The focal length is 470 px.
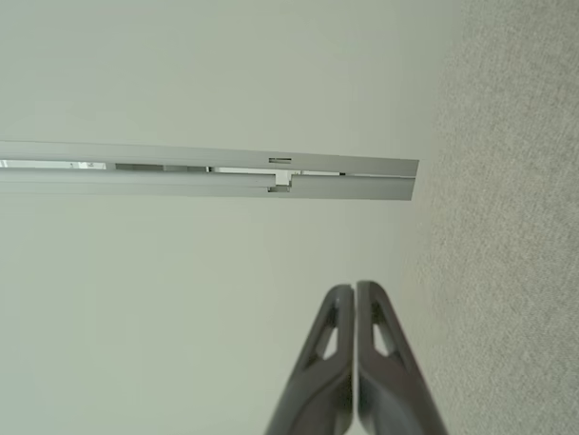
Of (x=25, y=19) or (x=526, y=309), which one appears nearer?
(x=526, y=309)

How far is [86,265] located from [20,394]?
374 millimetres

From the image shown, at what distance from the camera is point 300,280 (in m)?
0.862

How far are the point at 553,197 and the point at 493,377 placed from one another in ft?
0.348

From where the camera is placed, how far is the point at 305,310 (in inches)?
35.03

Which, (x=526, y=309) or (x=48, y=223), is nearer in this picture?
(x=526, y=309)

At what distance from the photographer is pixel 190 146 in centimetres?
75.3

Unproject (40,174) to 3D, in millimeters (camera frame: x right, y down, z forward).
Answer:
(-385, -64, 775)

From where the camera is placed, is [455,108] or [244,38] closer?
[455,108]

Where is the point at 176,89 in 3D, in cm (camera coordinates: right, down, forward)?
(-16.1, -18.2, 71.5)

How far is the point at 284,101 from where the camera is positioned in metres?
0.718

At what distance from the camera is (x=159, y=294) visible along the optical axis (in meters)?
0.876

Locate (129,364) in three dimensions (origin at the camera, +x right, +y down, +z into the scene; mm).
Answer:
(-319, 295, 952)

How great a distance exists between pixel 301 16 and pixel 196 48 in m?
0.153

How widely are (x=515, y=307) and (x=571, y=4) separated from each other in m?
0.144

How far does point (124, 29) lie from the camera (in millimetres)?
681

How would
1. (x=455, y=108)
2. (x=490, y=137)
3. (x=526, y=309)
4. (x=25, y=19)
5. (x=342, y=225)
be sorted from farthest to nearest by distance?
(x=342, y=225), (x=25, y=19), (x=455, y=108), (x=490, y=137), (x=526, y=309)

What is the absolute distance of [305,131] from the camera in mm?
740

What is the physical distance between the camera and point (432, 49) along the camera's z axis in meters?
0.680

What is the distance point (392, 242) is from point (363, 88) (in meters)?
0.270

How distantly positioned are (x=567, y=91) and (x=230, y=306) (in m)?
0.760

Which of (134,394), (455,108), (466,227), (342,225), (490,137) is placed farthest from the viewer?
(134,394)

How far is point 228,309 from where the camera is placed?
2.930 ft
